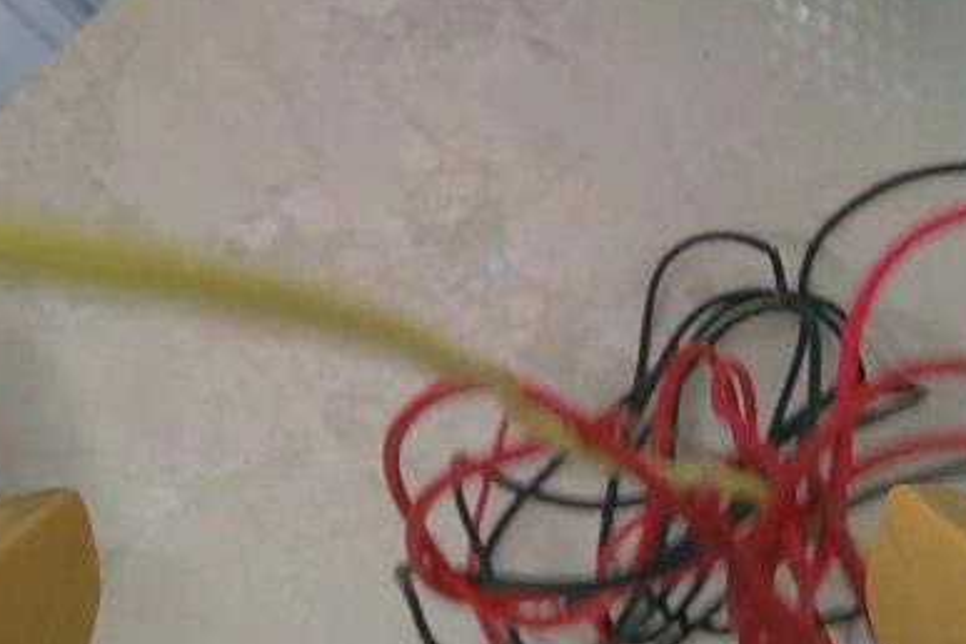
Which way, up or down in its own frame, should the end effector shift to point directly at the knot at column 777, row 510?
Down.

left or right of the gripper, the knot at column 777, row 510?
Right!

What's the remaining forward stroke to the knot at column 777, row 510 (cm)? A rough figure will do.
Roughly 14 cm.

